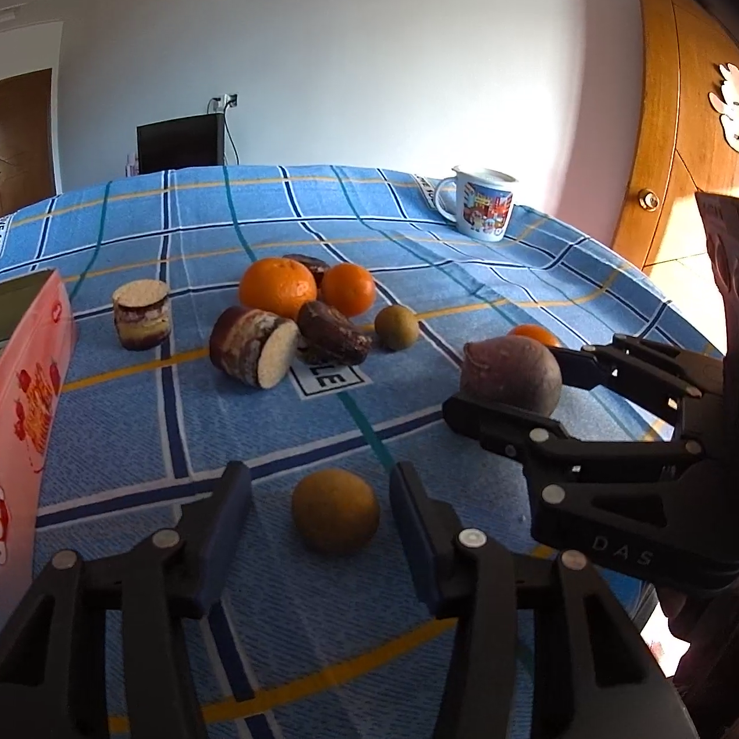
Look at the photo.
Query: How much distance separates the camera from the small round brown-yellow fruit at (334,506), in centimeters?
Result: Approx. 10.1 centimeters
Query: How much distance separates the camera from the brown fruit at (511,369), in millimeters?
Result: Approx. 127 millimeters
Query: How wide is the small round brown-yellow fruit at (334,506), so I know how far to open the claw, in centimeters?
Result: Approx. 2.6 centimeters
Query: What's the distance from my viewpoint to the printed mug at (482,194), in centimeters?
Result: Approx. 39.0 centimeters
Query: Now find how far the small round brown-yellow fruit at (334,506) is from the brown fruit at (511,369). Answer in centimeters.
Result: Approx. 8.7 centimeters
